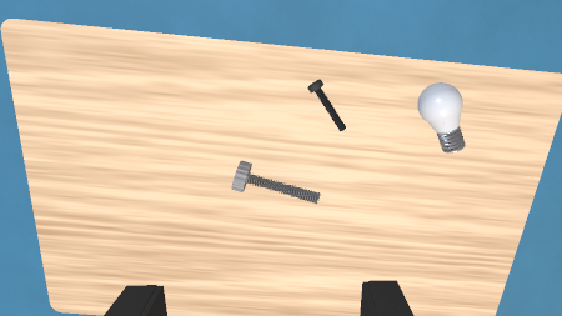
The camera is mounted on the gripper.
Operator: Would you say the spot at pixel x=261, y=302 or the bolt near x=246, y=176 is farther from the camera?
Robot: spot at pixel x=261, y=302
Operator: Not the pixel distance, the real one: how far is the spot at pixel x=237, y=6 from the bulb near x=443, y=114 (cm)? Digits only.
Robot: 13.2
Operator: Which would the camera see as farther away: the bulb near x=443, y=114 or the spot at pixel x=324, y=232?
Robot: spot at pixel x=324, y=232
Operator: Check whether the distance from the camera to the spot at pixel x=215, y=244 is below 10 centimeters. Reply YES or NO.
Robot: NO
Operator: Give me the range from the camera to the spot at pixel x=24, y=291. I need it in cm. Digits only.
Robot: 27.4
